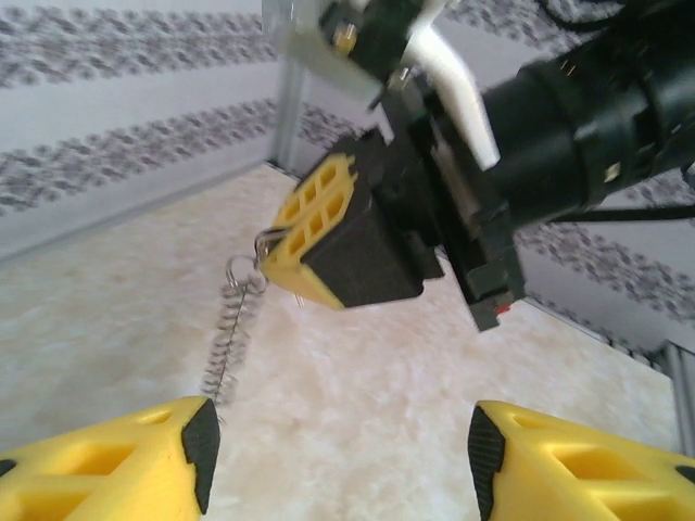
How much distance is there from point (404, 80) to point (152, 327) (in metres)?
0.397

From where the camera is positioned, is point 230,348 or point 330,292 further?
point 230,348

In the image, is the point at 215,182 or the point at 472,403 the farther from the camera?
the point at 215,182

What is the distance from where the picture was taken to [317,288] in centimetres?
17.3

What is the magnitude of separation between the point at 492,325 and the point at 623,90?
91 millimetres

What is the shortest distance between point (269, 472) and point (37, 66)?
1.461 ft

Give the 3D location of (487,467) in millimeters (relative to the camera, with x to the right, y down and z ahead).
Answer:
(29, 41, 84)

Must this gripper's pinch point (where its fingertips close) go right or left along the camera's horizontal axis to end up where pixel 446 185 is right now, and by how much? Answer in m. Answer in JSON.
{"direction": "right", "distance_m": 0.036}

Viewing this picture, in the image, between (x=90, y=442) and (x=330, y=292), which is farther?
(x=330, y=292)

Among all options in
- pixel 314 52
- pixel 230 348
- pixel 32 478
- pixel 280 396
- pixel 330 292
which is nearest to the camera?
pixel 32 478

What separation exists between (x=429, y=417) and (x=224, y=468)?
20.4 cm

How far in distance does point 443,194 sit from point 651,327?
2.192ft

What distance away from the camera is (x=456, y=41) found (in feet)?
2.018

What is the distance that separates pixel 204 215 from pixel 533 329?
48.8 cm

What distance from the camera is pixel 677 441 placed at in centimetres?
48.6

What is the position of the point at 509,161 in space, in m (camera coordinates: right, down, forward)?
(0.058, -0.035, 0.145)

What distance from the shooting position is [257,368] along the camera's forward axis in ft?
1.404

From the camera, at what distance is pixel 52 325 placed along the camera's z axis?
408 millimetres

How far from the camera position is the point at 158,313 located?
452 millimetres

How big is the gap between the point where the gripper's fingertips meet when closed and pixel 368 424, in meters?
0.337

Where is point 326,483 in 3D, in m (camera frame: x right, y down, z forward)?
(-0.012, 0.183, 0.354)

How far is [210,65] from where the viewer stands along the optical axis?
23.82 inches

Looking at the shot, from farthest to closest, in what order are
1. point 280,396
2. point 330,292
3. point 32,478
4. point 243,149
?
point 243,149 → point 280,396 → point 330,292 → point 32,478

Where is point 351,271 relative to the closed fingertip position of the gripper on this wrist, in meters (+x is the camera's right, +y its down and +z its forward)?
(0.004, -0.031, 0.075)

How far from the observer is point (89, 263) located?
0.483 metres

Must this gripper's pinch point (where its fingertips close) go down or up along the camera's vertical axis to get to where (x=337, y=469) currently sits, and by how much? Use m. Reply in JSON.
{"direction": "down", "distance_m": 0.142}

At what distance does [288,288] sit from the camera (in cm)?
18.9
